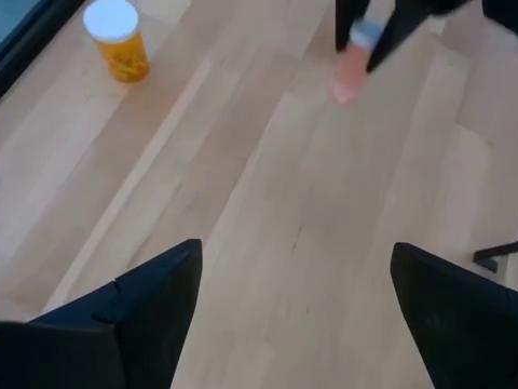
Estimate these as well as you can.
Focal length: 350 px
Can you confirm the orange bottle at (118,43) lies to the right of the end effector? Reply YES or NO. NO
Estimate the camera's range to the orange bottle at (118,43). 30.4 cm
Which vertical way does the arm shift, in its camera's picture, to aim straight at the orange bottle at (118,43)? up
